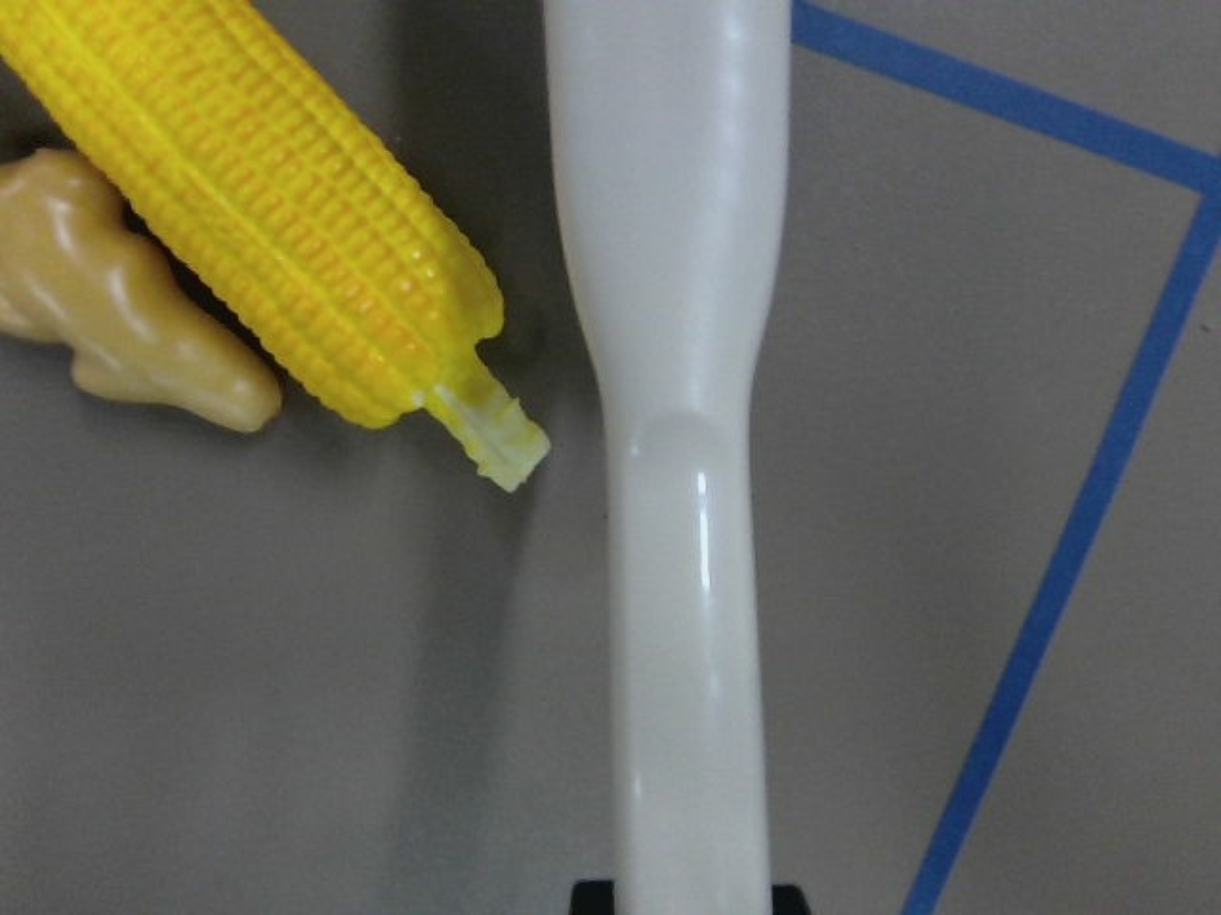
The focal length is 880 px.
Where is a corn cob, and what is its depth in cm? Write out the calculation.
Pixel: (226, 142)
Edges: (211, 287), (372, 136)
Apparent size = √((372 - 211)² + (287 - 136)²) = 221 px
Physical size ≈ 4.8 cm
Distance = focal length × physical size / apparent size = 880 × 4.8 / 221 = 19.1 cm
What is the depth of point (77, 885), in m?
0.26
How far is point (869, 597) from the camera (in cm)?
26.0
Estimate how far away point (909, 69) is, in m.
0.23
